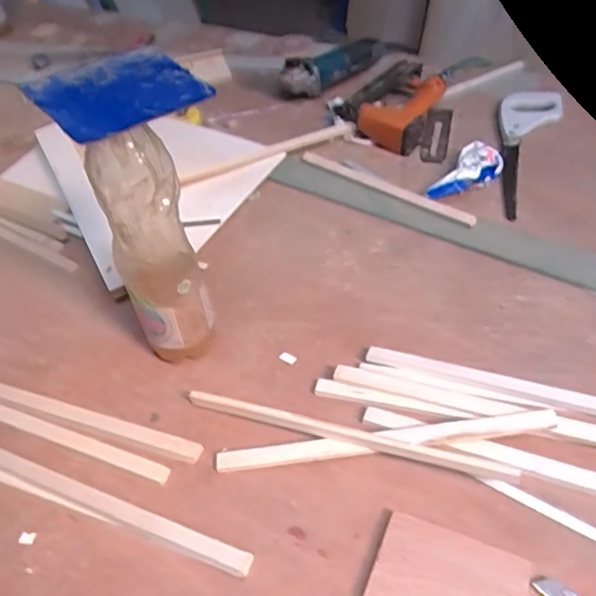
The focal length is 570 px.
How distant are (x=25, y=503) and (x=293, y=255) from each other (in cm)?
45.5

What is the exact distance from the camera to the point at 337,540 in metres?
0.54

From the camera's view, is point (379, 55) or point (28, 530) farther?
point (379, 55)

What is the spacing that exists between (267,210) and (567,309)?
0.46 m

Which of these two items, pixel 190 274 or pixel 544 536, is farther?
pixel 190 274

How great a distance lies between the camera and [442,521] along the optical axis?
54.0 cm

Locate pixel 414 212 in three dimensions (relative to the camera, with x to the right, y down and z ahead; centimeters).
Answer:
(17.6, -13.0, 85.7)

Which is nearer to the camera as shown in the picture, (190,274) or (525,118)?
(190,274)

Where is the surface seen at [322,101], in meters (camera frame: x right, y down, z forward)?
(0.048, -0.380, 1.094)

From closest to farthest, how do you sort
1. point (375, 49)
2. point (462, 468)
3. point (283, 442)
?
1. point (462, 468)
2. point (283, 442)
3. point (375, 49)

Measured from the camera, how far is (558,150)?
92.9 cm

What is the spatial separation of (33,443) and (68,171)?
0.54 metres

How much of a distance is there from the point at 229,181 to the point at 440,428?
1.726ft

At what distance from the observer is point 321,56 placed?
1111mm

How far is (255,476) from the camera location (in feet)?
1.95

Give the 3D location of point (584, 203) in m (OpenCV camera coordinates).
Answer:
(0.423, -0.140, 0.833)

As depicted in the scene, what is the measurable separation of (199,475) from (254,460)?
61 mm

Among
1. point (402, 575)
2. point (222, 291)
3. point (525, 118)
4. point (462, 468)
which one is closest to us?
point (402, 575)

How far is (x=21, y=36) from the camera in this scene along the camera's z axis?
1.54m

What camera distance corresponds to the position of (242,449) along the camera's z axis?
0.62 meters

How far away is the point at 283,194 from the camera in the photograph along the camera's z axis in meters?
0.93

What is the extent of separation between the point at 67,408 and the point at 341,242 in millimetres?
429

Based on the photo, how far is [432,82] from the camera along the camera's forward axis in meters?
1.03
